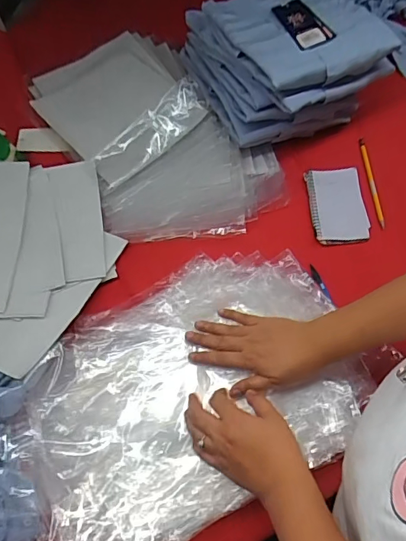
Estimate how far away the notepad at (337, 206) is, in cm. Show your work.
Edges: (331, 170), (344, 244)
Physical size parallel to the image plane: about 12.2 cm
Size in the image = sqrt((344 - 331)^2 + (244 - 170)^2) = 75 px
Focal length: about 450 px
Distance = focal length * physical size / size in the image = 450 * 12.2 / 75 = 73.2 cm
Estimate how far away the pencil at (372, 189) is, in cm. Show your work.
Edges: (360, 139), (383, 229)
Physical size parallel to the image plane: about 15.6 cm
Size in the image = sqrt((383 - 360)^2 + (229 - 139)^2) = 93 px
Distance = focal length * physical size / size in the image = 450 * 15.6 / 93 = 75.5 cm
